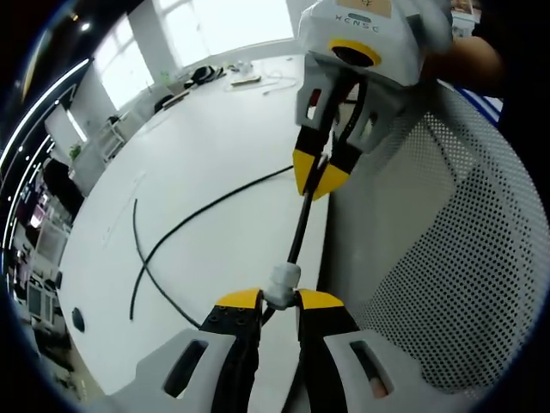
Prompt: Need depth of the spot at pixel (x=156, y=333) from the camera.
Response: I'd estimate 0.204 m.

Prompt: Distance of the spot at pixel (x=343, y=214) from the lens?
Response: Its depth is about 0.274 m.

Prompt: What is the true 3D distance from the spot at pixel (x=354, y=242) to the spot at pixel (x=181, y=167)?
Response: Around 0.452 m, point to point.

Prompt: Of the two, the spot at pixel (x=301, y=133) and the spot at pixel (x=289, y=218), which is closest to the camera?
Response: The spot at pixel (x=301, y=133) sits closer.

